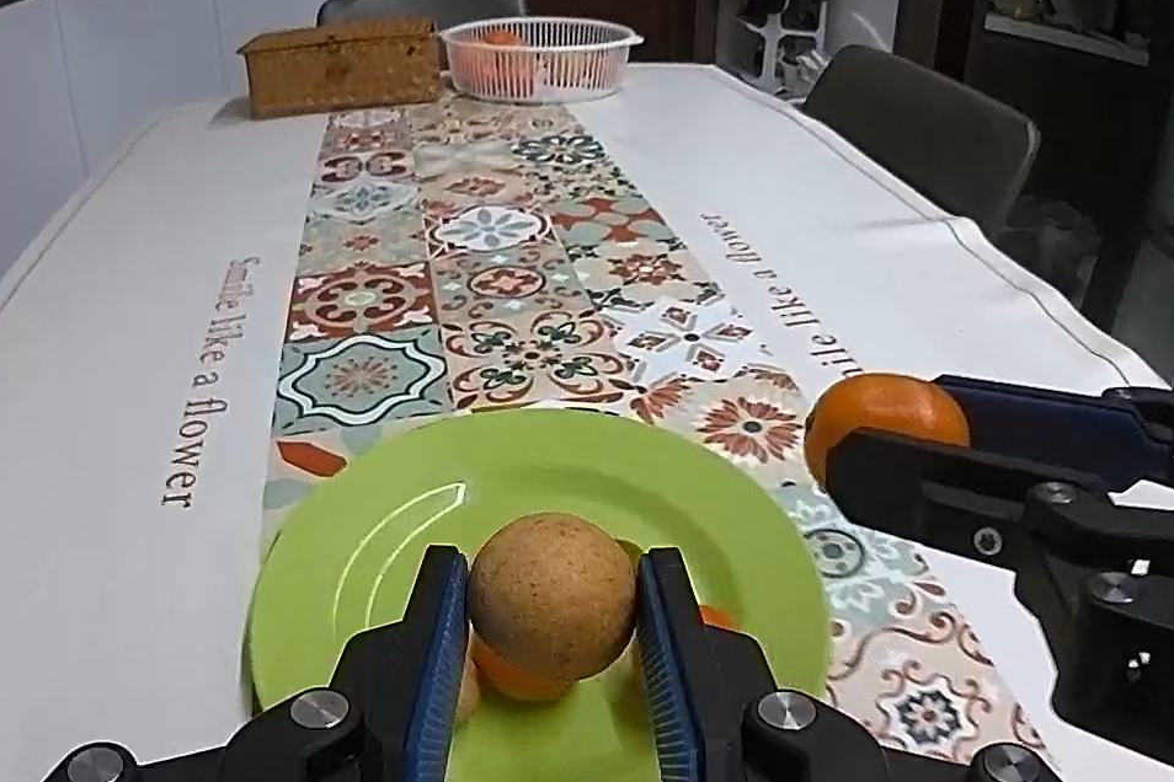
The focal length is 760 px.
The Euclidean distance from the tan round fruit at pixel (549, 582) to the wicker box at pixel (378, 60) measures 35.7 inches.
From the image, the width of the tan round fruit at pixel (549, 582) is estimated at 1.0 inches.
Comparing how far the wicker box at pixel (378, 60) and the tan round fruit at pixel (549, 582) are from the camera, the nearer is the tan round fruit.
